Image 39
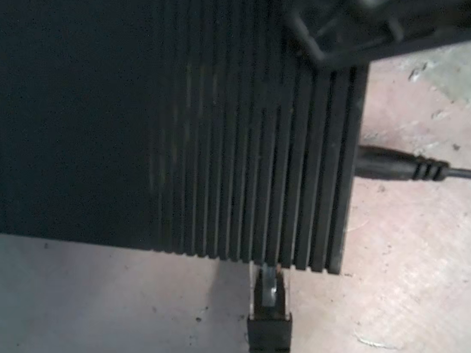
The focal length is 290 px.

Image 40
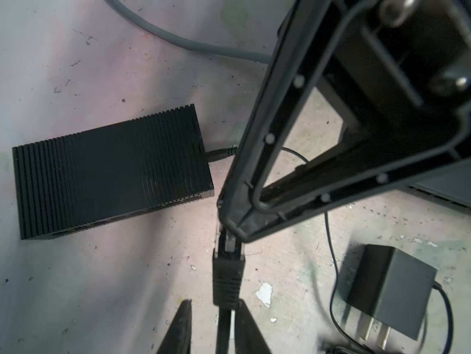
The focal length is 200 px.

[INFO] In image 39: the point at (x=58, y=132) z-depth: 8.2 centimeters
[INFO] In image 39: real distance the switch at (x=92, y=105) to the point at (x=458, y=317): 13.0 centimeters
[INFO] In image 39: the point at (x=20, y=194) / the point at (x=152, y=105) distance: 4.4 centimeters
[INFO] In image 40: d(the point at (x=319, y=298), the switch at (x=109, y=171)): 18.9 centimeters
